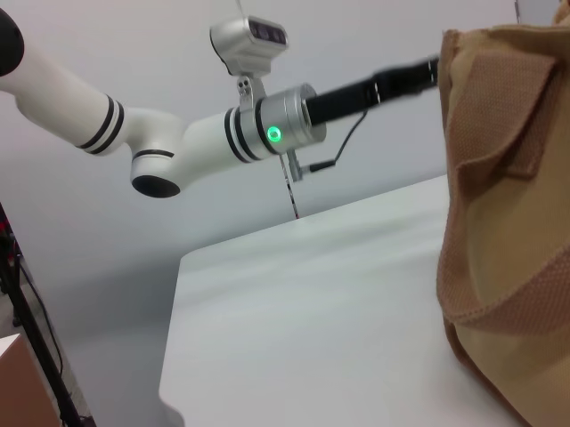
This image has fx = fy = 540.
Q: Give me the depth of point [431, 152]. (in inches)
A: It's 33.4 in away.
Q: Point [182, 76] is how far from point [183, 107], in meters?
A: 0.044 m or so.
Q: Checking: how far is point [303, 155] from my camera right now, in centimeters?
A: I'd say 83.5 cm.
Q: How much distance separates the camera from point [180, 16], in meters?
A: It's 0.772 m away.
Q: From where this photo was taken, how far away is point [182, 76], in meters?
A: About 0.790 m from the camera.
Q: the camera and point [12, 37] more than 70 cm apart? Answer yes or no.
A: No
